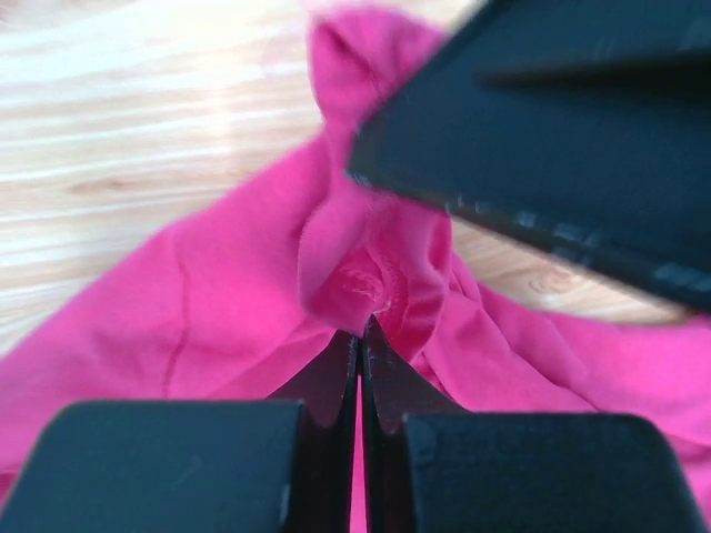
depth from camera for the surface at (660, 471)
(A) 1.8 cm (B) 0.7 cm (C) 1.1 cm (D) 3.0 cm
(D) 3.0 cm
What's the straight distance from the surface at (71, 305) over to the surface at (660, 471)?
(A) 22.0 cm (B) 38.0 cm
(A) 22.0 cm
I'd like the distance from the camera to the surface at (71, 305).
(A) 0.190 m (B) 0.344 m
(A) 0.190 m
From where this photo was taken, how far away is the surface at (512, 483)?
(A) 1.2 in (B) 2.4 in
(A) 1.2 in
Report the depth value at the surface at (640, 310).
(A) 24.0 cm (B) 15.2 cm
(A) 24.0 cm
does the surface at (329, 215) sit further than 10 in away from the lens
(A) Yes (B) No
(B) No
